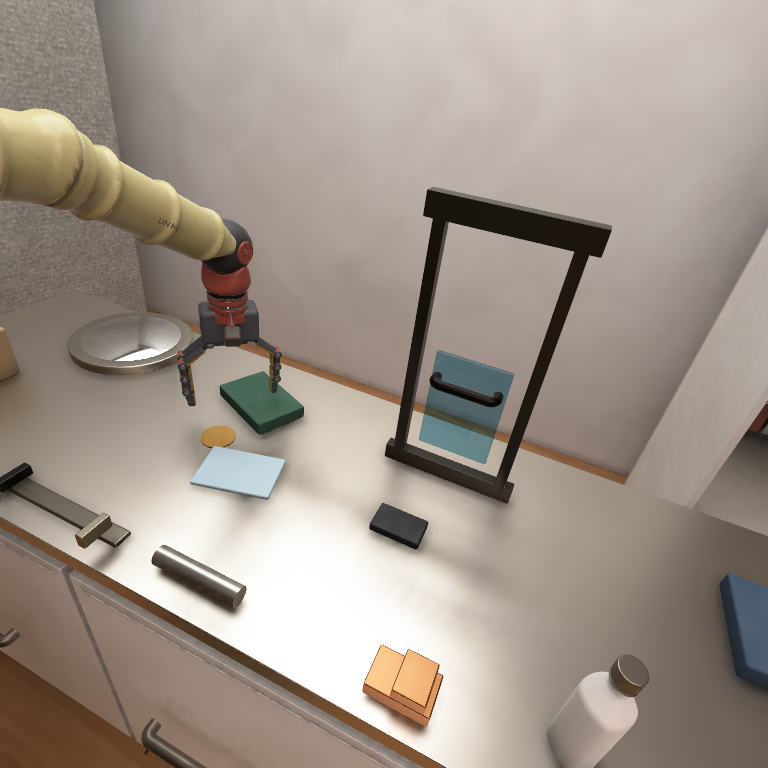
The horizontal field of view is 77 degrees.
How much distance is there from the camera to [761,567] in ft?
2.52

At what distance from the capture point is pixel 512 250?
186.9cm

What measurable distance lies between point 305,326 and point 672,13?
1.80 meters

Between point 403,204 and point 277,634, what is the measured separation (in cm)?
172.2

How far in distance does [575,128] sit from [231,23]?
1.38m

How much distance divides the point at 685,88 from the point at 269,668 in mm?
1821

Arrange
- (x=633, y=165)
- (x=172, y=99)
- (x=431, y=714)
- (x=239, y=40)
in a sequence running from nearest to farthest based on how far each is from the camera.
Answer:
(x=431, y=714) < (x=633, y=165) < (x=239, y=40) < (x=172, y=99)

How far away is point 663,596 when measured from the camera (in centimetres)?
70.3

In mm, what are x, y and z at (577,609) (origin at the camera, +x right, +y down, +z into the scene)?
(268, 312, 669)

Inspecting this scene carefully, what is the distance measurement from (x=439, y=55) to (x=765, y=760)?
1.92m

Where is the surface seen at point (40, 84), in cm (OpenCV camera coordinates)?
(-119.0, -103.7, 167.3)

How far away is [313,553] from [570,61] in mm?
1656

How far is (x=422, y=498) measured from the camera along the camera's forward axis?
80.6 cm

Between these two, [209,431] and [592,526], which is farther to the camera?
[209,431]

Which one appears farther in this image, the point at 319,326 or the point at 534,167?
the point at 319,326

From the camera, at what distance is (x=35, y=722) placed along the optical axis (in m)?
1.15

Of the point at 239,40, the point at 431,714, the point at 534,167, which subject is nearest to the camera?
the point at 431,714

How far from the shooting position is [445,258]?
6.534 ft

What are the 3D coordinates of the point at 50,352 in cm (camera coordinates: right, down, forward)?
(-70.6, -6.7, 102.3)

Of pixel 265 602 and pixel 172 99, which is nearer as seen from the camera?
pixel 265 602

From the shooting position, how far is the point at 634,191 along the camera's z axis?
5.307 ft

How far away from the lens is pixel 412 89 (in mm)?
1740

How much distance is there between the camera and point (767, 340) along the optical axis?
1.15m
